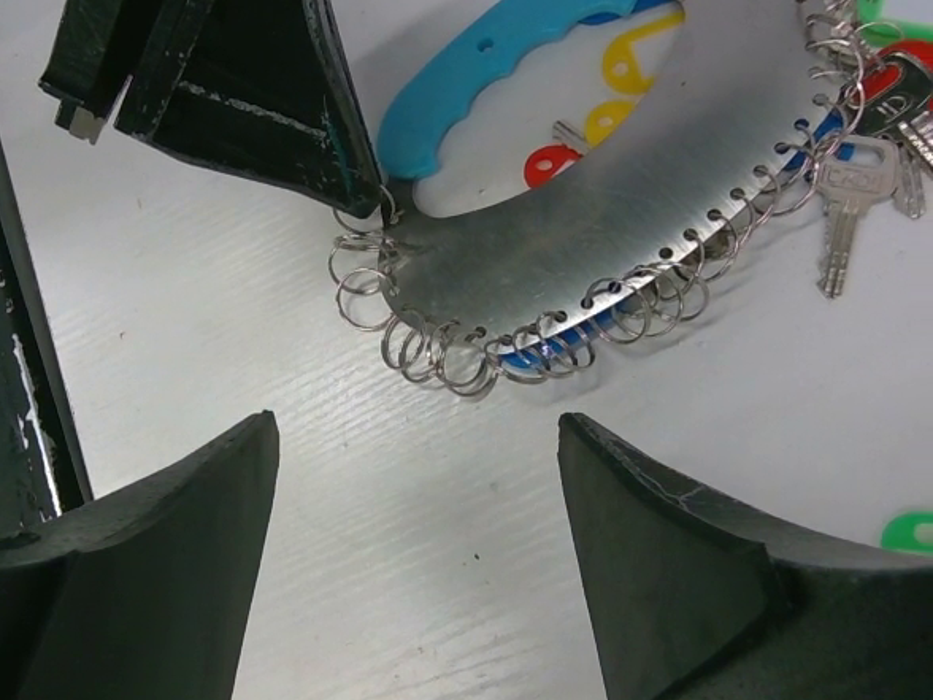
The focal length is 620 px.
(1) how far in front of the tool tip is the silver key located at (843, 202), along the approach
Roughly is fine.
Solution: Approx. 0.08 meters
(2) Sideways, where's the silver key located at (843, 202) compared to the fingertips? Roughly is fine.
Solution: 0.13 meters to the right
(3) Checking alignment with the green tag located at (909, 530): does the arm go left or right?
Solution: Right
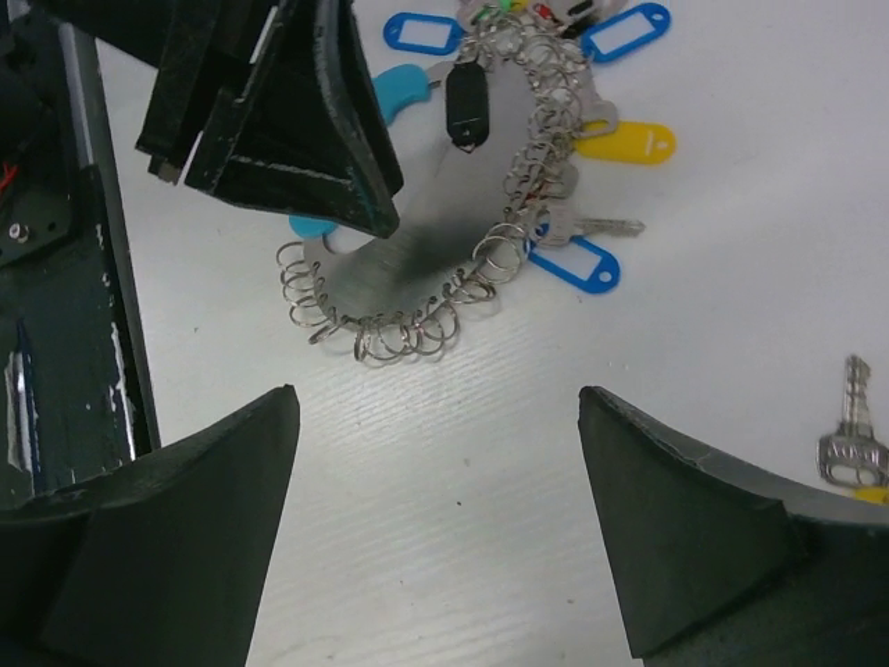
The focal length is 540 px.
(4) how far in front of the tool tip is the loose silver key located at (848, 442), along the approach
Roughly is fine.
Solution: Approx. 0.02 meters
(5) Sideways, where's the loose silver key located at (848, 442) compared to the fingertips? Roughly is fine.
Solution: 0.16 meters to the right
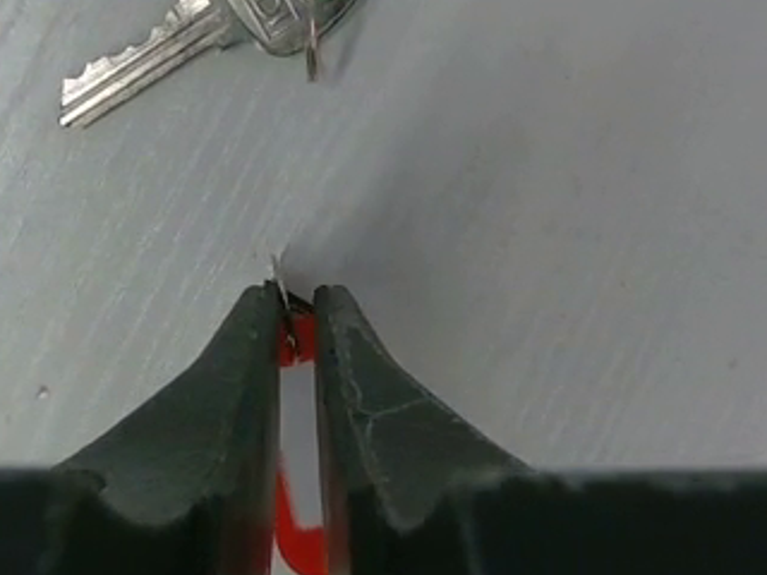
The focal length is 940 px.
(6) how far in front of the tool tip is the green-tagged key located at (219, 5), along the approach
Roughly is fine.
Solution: Approx. 0.04 meters
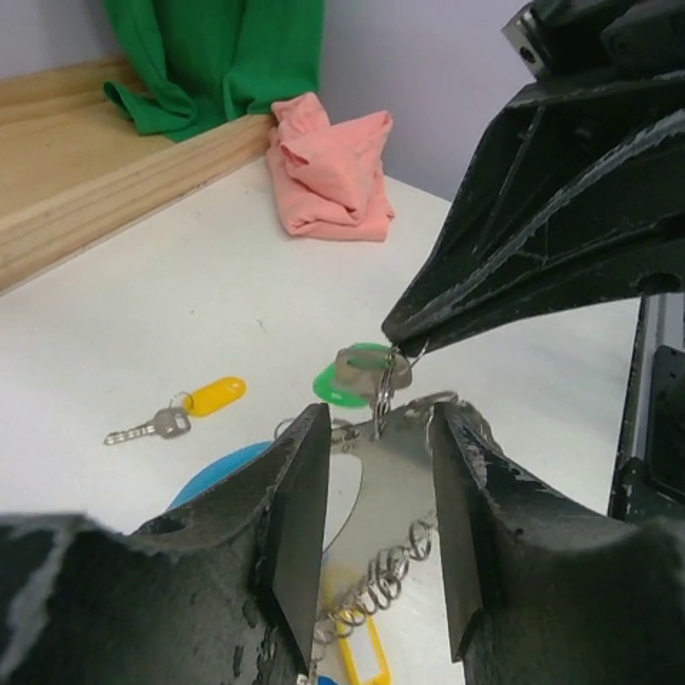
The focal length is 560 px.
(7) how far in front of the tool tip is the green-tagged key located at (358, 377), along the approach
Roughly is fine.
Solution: Approx. 0.02 meters
